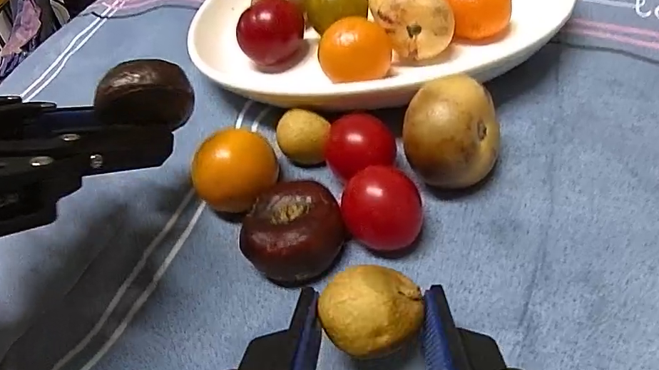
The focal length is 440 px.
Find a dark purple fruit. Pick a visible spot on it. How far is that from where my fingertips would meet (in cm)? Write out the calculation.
Where the fingertips would meet: pixel (377, 309), depth ≈ 12.9 cm
Dark purple fruit: pixel (292, 230), depth ≈ 15.5 cm
Ahead = object depth - fingertip depth = 15.5 - 12.9 = 2.6 cm
Right of the fingertips ≈ -3.0 cm
Down from the fingertips ≈ -2.1 cm
Straight-line distance = sqrt(ahead^2 + right^2 + down^2) = sqrt(2.6^2 + (-3.0)^2 + (-2.1)^2) = 4.5 cm
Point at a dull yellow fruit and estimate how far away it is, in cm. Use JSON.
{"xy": [369, 311], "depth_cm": 10.7}
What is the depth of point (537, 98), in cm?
20.8
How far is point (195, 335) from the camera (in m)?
0.155
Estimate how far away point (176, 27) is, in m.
0.339
